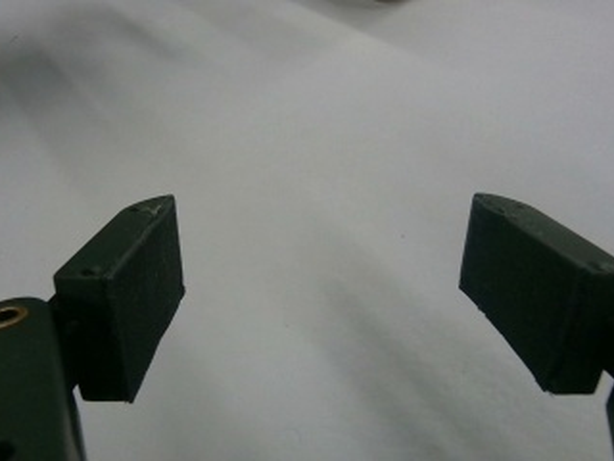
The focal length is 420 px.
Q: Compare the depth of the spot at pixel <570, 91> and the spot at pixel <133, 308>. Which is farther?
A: The spot at pixel <570, 91>
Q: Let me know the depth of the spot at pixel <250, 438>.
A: Roughly 5.7 inches
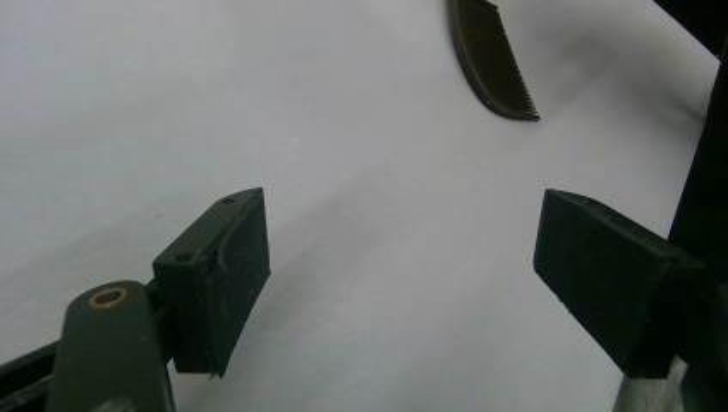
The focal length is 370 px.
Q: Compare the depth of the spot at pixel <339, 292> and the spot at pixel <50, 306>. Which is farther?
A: The spot at pixel <339, 292>
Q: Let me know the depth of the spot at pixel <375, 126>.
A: Roughly 7.6 inches
